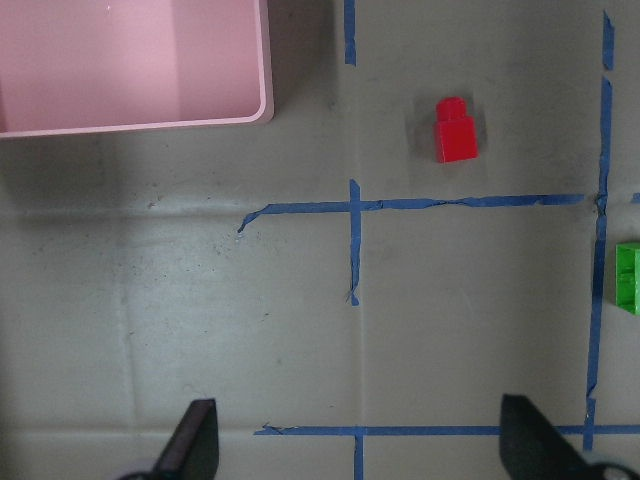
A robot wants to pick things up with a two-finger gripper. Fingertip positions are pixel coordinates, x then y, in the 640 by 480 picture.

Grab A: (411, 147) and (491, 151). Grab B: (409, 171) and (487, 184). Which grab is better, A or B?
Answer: A

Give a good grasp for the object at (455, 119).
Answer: [[421, 135], [479, 125]]

